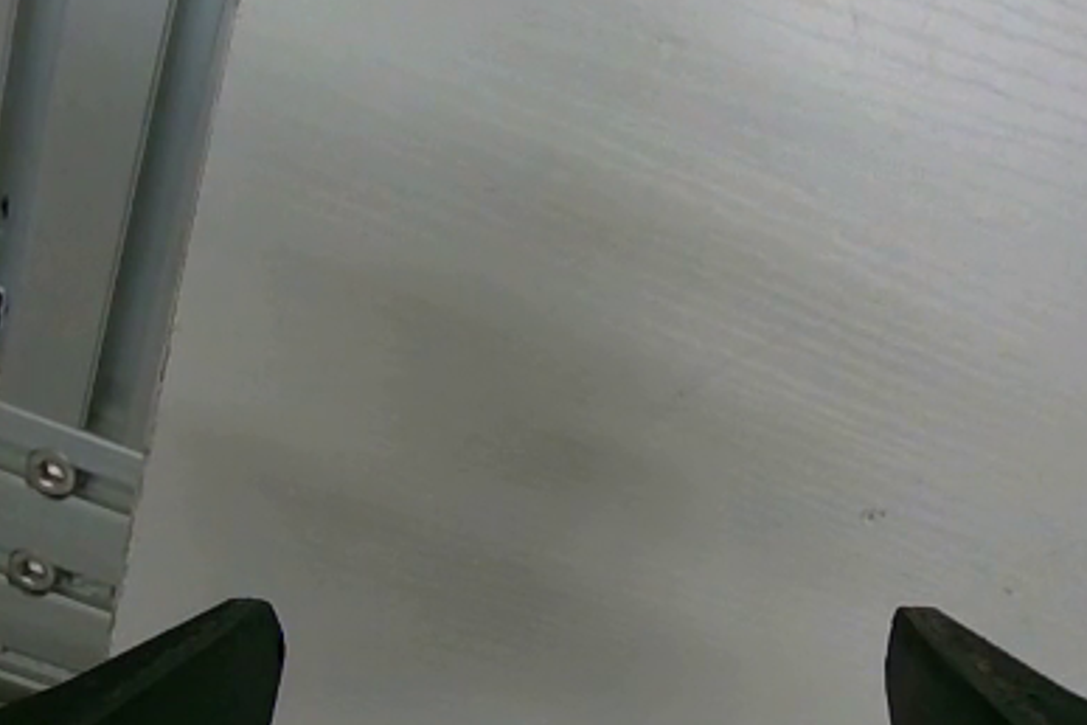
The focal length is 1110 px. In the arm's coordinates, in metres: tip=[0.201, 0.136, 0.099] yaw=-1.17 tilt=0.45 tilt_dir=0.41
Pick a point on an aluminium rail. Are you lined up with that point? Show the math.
Aluminium rail: at (51, 243)
Going straight down, the gripper lands at: (596, 400)
Gap right in the image ≈ -0.120 m
Gap up in the image ≈ 0.029 m
Image right, in the arm's axes = (cos(yaw), sin(yaw)) = (cos(-1.17), sin(-1.17)) = (0.390, -0.921)
Image up, in the arm's axes = (-sin(yaw), cos(yaw)) = (0.921, 0.390)
Move = gap right · image right + gap up · image up = -0.120 · (0.390, -0.921) + 0.029 · (0.921, 0.390) = (-0.020, 0.122) m
Goal = tip + move = (0.201, 0.136) + (-0.020, 0.122) = (0.181, 0.258) m
Length of the move = √((-0.020)² + 0.122²) = 0.124 m
Lined up (within 0.02 m)? 0.124 ≥ 0.02, so no
